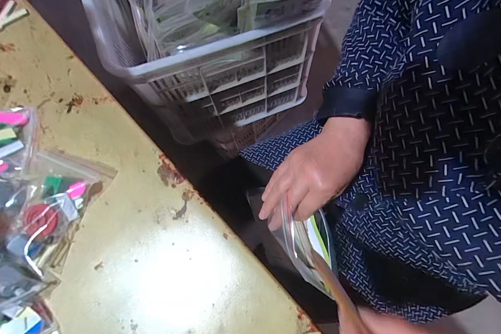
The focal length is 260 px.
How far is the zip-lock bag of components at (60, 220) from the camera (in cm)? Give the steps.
Endpoints: (81, 158), (21, 266)
Physical span ≈ 13.0 cm
Apparent span = √((81 − 21)² + (266 − 158)²) = 124 px
Depth = focal length × physical span / apparent span = 260 × 13.0 / 124 = 27.3 cm
